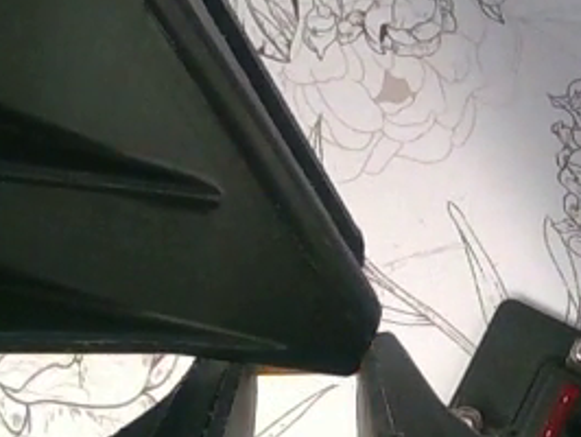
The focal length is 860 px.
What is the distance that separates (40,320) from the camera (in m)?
0.111

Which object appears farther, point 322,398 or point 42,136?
point 322,398

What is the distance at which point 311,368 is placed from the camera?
12.6cm

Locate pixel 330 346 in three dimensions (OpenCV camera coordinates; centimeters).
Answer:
(0.6, 1.9, 12.4)

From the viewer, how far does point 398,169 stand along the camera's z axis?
0.296 meters

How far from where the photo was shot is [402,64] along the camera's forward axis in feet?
0.994

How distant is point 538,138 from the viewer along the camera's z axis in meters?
0.286

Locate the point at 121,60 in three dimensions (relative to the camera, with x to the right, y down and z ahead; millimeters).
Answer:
(-20, -18, 102)

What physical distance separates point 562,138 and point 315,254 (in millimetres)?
191

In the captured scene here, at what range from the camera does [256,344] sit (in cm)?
12.1

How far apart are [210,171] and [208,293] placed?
0.018m

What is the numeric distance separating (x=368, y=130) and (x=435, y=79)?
29 mm

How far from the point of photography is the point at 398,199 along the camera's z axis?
0.294m

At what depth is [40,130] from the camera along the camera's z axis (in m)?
0.104

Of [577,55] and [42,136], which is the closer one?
[42,136]

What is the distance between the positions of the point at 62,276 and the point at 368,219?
19.1 centimetres

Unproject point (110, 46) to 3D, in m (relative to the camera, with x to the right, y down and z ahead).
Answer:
(-0.021, -0.020, 0.101)

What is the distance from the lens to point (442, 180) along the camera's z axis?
29.1 centimetres

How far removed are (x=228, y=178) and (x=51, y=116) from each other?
23mm

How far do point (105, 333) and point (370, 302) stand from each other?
3.7 cm
